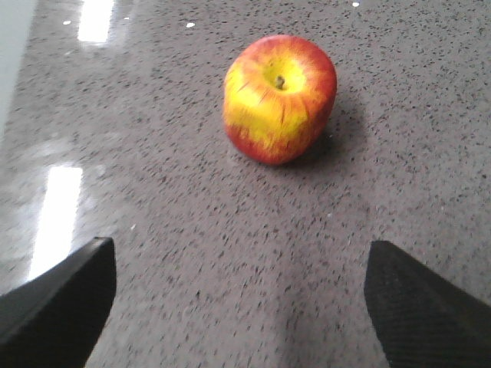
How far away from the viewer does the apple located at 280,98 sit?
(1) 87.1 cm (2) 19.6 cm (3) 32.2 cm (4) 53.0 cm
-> 2
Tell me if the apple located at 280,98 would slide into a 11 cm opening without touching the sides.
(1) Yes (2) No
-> 1
